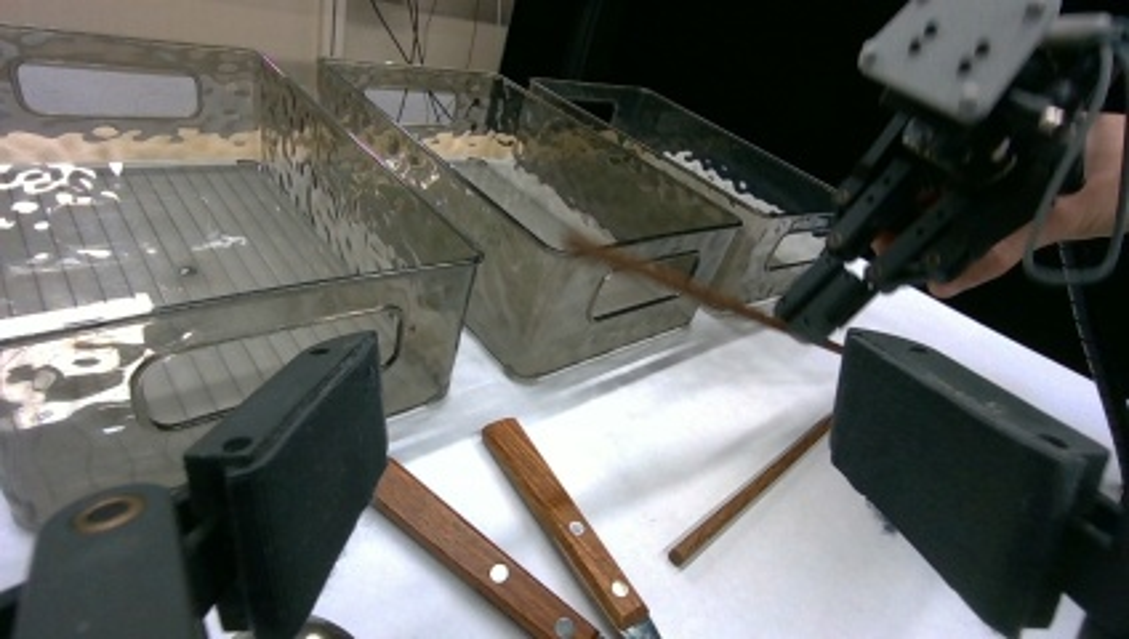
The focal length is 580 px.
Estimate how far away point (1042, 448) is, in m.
0.066
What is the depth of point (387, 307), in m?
0.207
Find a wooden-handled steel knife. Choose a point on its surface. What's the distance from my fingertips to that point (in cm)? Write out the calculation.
Where the fingertips would meet: at (613, 358), depth ≈ 11.4 cm
Wooden-handled steel knife: at (406, 499), depth ≈ 20.7 cm
Forward = object depth − fingertip depth = 20.7 − 11.4 = 9.3 cm
Right of the fingertips ≈ -6.6 cm
Down from the fingertips ≈ 5.7 cm
Straight-line distance = √(forward² + right² + down²) = √(9.3² + (-6.6)² + 5.7²) = 12.7 cm
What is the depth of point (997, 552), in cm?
7.2
